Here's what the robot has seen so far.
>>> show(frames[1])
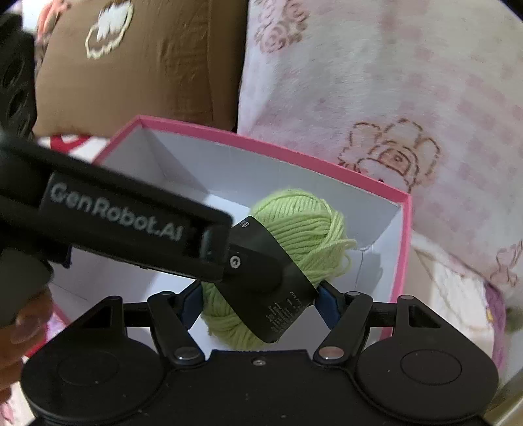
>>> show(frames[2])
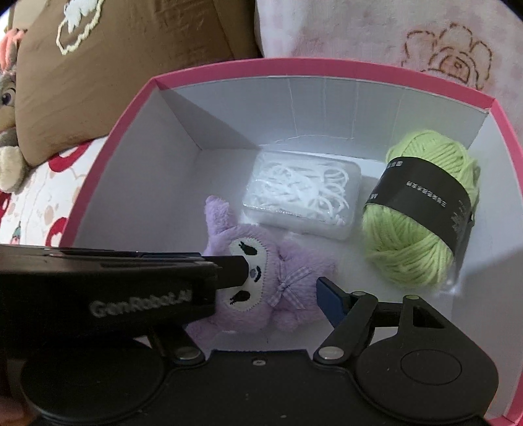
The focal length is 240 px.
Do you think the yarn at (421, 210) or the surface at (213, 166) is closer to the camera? the yarn at (421, 210)
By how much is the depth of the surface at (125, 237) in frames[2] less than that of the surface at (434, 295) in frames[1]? 4.3 centimeters
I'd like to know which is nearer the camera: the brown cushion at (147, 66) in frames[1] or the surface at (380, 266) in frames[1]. the surface at (380, 266) in frames[1]
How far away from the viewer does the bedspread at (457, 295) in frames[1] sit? approximately 22.0 centimeters
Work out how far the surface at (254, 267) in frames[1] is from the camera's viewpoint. approximately 10.8 centimeters
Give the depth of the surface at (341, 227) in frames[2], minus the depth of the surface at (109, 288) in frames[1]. -6.4 centimeters
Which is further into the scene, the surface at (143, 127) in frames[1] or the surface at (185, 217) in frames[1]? the surface at (143, 127) in frames[1]
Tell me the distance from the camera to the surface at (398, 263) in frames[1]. approximately 15.5 centimeters
